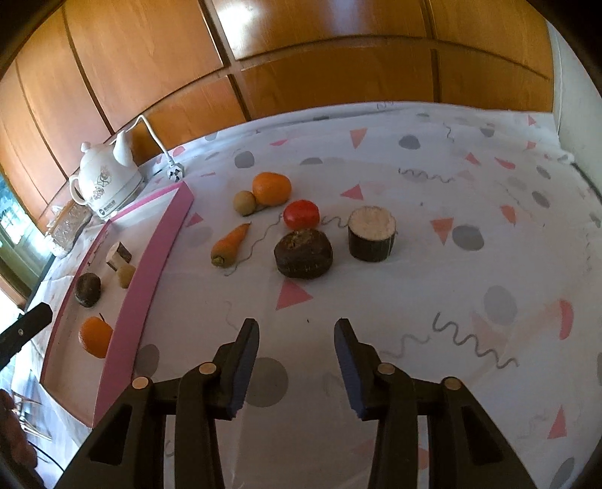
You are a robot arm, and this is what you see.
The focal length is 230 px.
Operator: What distance is the spot at pixel (187, 82) from the camera at? Measure in centimeters. Leave out the unit.
Robot: 32.4
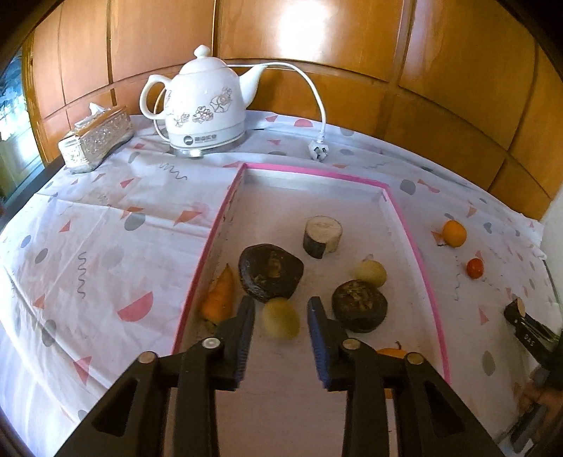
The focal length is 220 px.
Operator: What distance is the spot at pixel (320, 396) from the camera at? Measure in centimeters. Leave out the unit.
Robot: 11.7
